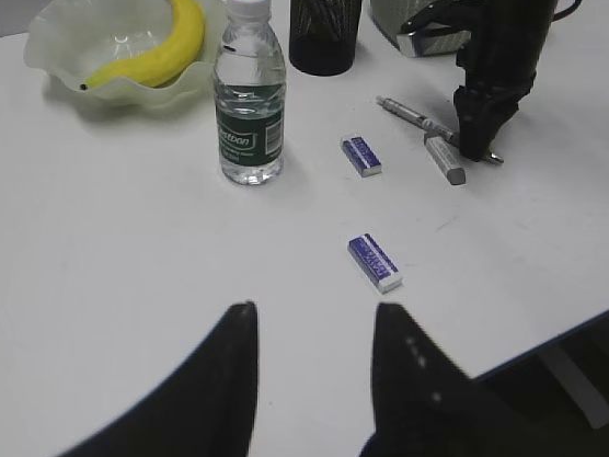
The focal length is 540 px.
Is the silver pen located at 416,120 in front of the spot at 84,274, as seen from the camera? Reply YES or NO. NO
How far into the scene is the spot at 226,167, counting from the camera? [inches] 18.9 inches
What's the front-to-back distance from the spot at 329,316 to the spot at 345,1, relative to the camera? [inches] 5.4 inches
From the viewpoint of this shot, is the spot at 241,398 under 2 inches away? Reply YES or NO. NO
